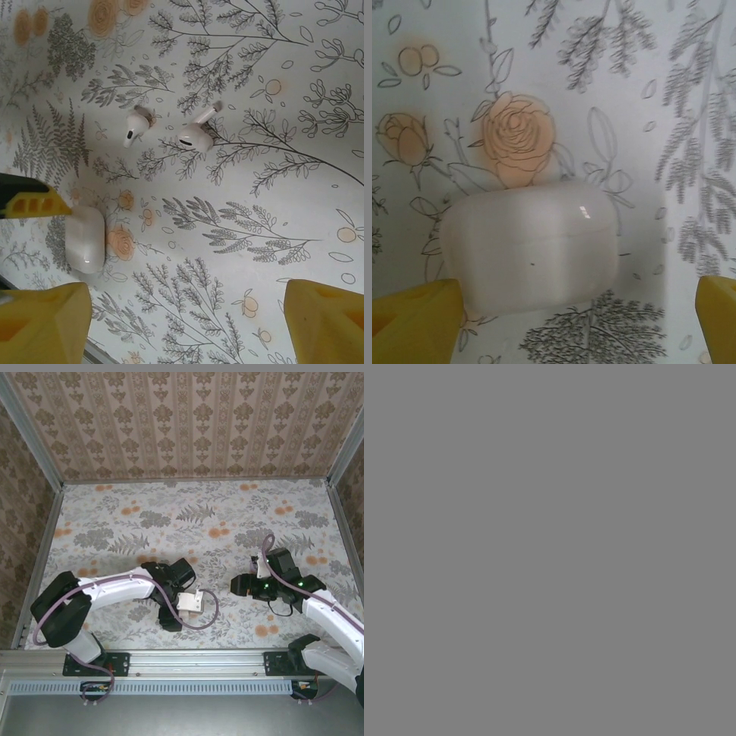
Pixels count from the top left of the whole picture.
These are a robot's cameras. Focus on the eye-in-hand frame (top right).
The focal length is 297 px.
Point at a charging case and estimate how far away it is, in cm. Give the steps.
Position in the image: (529, 247)
Edges: (522, 187), (540, 308)
Apparent span = sqrt((540 - 522)**2 + (308 - 187)**2) = 122 px
Real span ~ 4.1 cm
Distance from the camera = focal length * real span / apparent span = 297 * 4.1 / 122 = 10.0 cm
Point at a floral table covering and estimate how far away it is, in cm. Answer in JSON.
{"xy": [723, 114], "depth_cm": 11.1}
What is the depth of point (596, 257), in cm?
9.9
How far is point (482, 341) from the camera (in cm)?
12.3
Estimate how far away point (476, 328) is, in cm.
12.1
